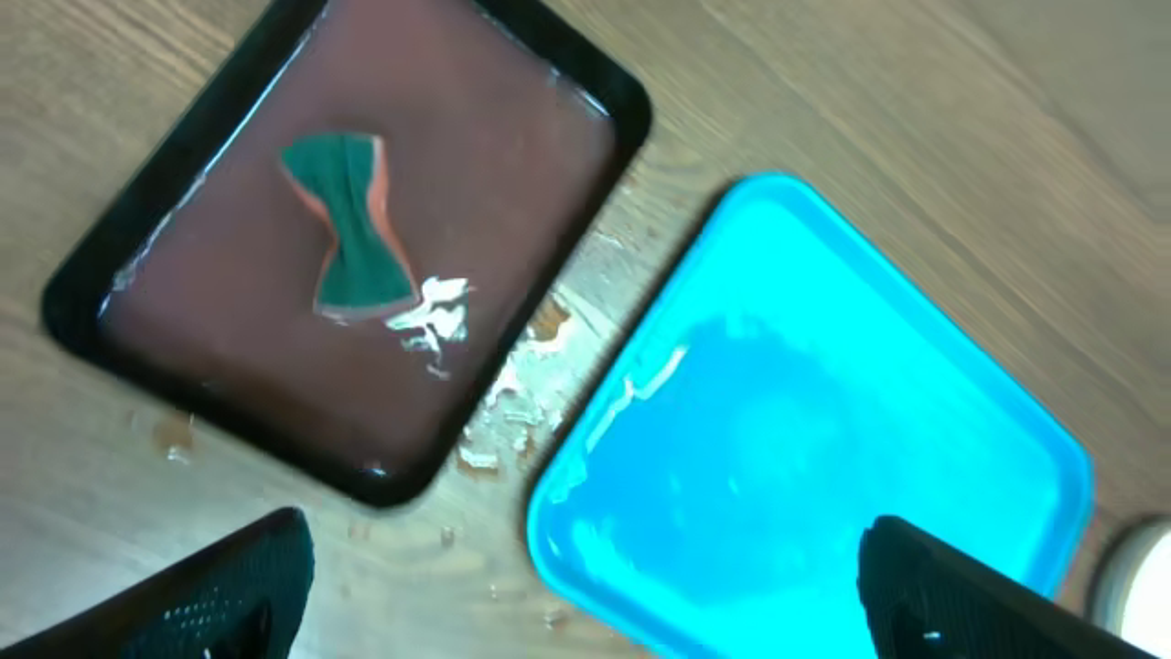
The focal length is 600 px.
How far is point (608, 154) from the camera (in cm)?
36.3
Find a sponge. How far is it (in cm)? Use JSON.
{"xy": [350, 220], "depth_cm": 29.7}
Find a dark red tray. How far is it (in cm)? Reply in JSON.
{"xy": [515, 167], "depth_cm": 34.7}
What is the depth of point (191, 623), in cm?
6.7
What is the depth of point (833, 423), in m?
0.418
